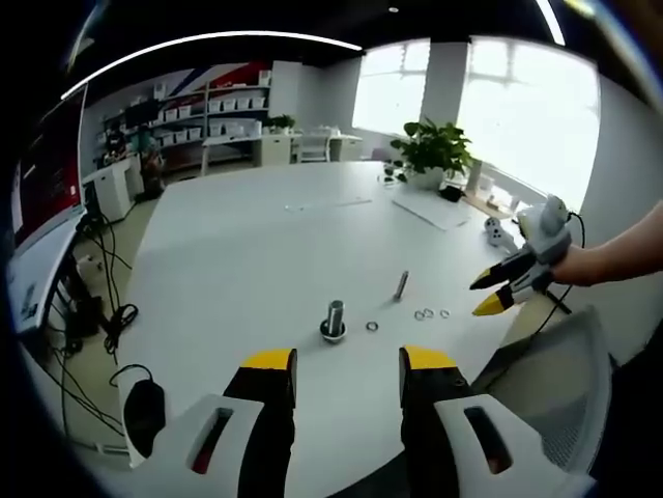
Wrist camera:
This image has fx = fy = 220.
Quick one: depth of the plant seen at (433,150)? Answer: Around 88.0 centimetres.
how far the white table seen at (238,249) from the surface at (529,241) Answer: Approximately 52.3 centimetres.
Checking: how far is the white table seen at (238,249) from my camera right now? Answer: 43.5 centimetres, roughly.
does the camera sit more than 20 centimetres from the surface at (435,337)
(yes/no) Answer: yes
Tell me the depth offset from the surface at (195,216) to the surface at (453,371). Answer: About -46.0 centimetres.
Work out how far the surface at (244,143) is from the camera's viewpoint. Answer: Approximately 429.7 centimetres.
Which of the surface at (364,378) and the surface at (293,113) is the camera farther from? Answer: The surface at (293,113) is farther.
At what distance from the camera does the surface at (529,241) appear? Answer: Estimated at 21.2 centimetres.
